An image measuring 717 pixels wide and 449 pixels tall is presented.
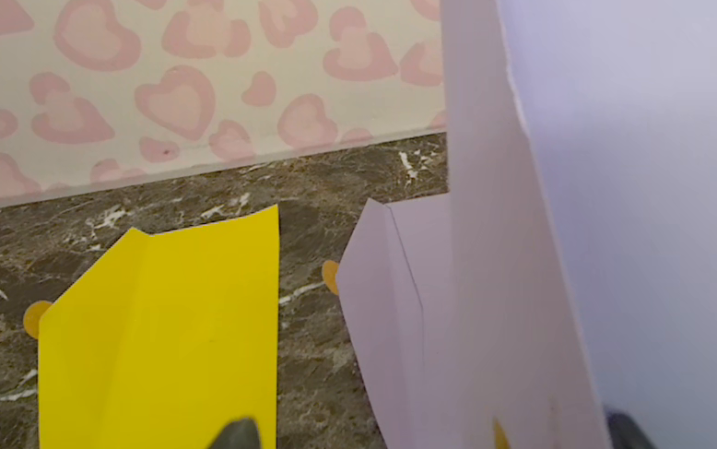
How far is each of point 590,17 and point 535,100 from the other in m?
0.016

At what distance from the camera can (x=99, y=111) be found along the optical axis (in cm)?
60.8

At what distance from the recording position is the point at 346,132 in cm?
63.3

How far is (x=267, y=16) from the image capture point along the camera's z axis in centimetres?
55.3

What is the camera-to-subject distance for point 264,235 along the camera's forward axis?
53.3 centimetres

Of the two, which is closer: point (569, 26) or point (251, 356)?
point (569, 26)

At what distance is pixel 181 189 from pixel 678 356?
55.4cm

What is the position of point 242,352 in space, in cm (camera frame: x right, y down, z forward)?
(-7.6, 7.6, 45.8)

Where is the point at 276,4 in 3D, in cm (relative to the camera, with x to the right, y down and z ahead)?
(-7.4, -18.8, 54.6)

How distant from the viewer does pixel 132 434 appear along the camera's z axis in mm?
429

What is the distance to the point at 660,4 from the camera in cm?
9.1

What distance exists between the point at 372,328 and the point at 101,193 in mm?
324

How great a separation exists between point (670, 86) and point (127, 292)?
47.8 centimetres

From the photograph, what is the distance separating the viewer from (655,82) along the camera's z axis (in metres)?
0.092

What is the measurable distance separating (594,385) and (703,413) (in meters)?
0.015

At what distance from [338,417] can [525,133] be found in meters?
0.336

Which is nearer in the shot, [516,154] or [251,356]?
[516,154]

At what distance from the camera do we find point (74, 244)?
56.7 cm

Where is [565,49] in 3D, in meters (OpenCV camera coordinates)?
(0.036, -0.028, 0.100)

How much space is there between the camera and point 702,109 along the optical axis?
0.287ft

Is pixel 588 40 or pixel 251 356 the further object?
pixel 251 356
